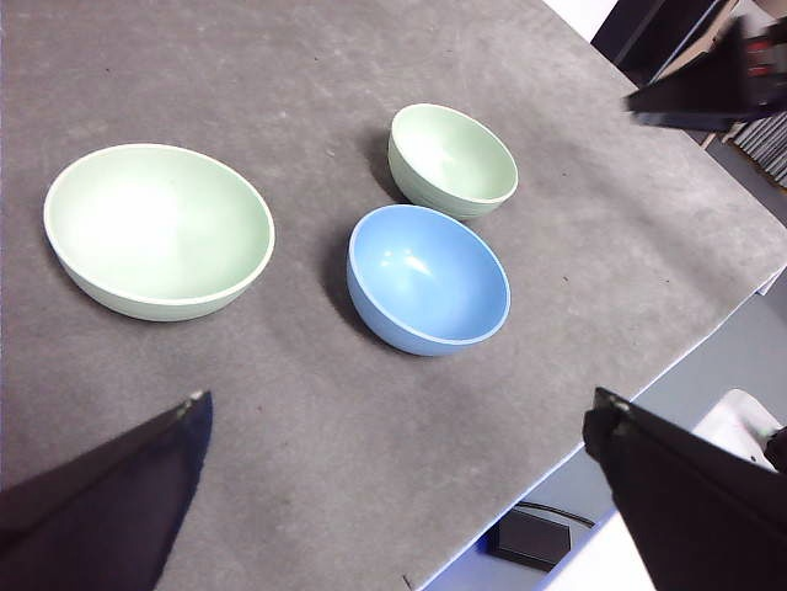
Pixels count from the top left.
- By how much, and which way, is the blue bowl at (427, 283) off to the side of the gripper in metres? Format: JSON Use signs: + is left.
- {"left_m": -0.022}
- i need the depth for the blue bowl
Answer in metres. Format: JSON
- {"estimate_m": 0.492}
